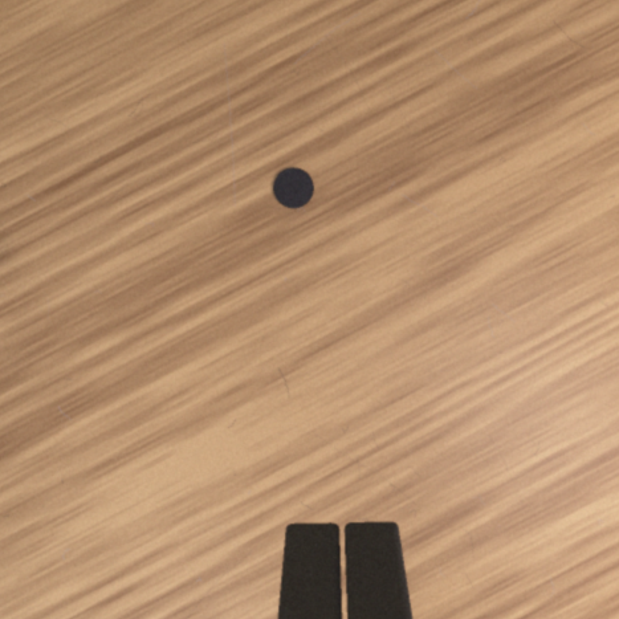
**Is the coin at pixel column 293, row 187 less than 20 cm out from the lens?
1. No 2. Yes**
1

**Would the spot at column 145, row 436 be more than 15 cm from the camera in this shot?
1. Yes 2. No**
1

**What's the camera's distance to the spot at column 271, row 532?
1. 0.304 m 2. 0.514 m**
1

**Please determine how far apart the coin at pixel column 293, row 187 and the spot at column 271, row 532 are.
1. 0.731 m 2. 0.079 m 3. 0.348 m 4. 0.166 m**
4

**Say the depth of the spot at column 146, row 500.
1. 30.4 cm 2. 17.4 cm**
1

